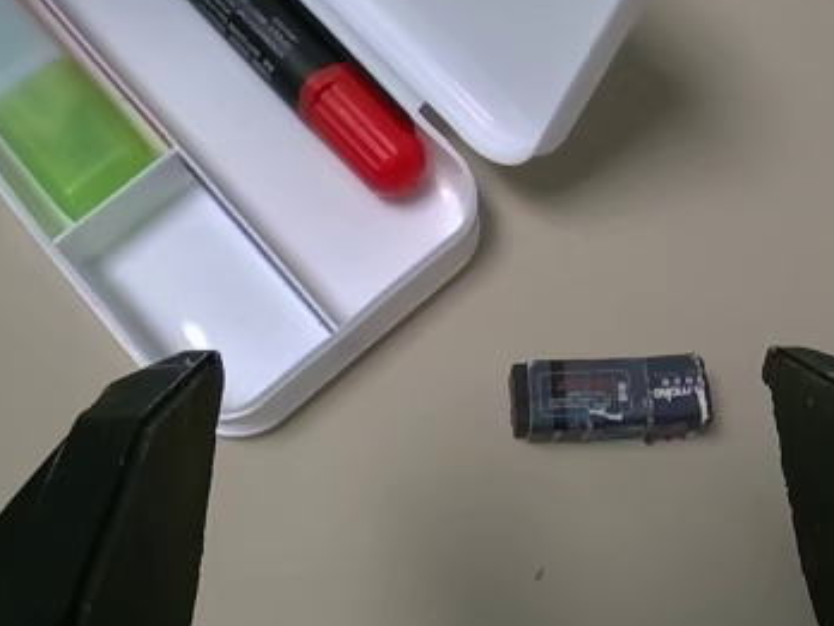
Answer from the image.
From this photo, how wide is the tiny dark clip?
18 millimeters
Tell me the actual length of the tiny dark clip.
42 millimeters
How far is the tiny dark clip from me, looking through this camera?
202 millimeters
